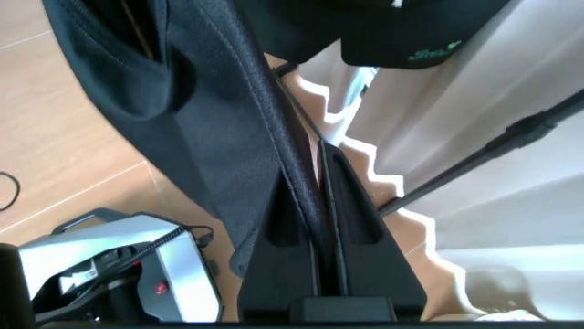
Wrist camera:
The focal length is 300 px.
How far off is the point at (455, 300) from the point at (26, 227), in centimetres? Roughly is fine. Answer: about 156 cm
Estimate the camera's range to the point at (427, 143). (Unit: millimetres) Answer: about 877 mm
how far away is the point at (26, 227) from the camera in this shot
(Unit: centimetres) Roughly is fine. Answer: about 103 cm
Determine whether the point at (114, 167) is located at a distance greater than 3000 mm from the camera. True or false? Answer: false
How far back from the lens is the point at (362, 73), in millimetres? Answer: about 980 mm
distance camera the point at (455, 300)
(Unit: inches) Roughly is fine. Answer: about 42 in
